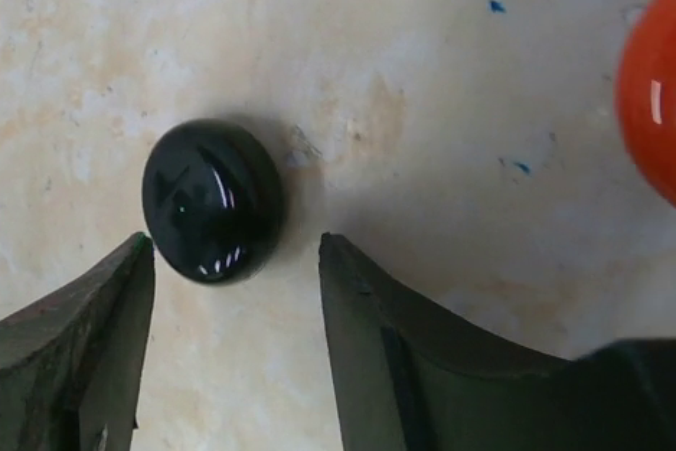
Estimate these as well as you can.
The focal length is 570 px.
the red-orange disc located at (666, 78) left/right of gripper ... Right
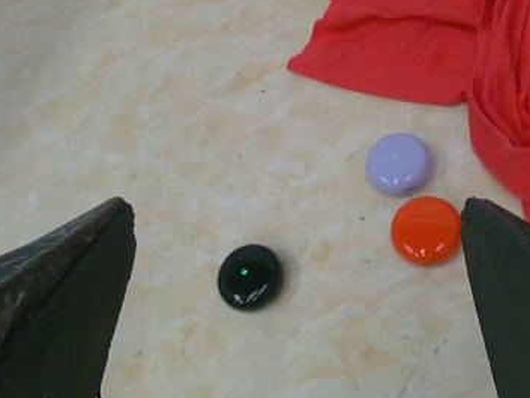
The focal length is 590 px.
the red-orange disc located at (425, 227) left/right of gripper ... Right
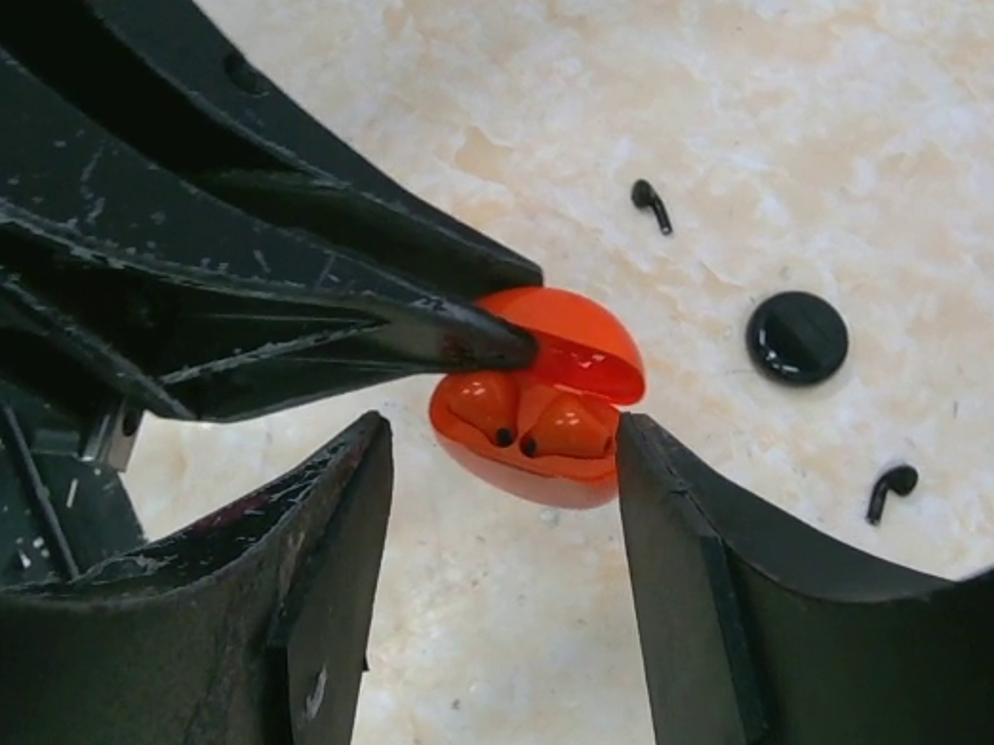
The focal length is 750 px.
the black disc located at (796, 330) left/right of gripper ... Right
